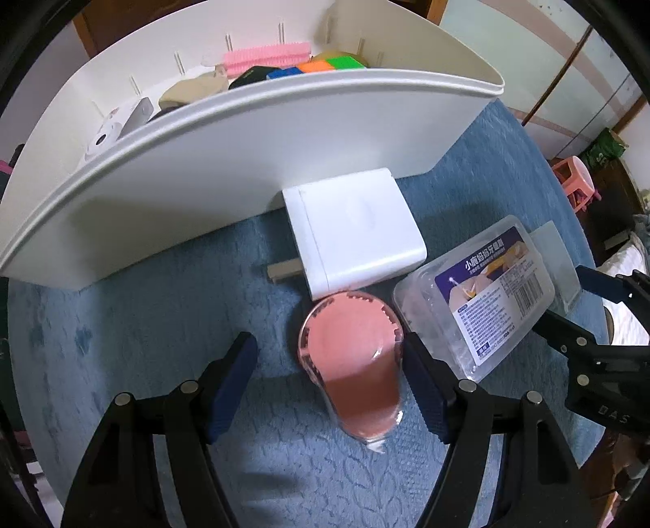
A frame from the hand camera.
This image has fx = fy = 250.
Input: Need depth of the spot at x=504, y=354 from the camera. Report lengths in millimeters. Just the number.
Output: 88
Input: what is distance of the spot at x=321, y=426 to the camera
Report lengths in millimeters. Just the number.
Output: 104
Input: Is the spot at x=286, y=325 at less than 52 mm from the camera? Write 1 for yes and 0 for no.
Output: 0
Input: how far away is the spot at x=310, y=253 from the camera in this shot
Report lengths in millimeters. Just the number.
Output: 99
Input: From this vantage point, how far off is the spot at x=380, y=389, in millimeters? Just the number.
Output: 97
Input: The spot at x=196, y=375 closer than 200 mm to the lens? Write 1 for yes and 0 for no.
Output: 1
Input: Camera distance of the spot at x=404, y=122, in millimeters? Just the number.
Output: 88
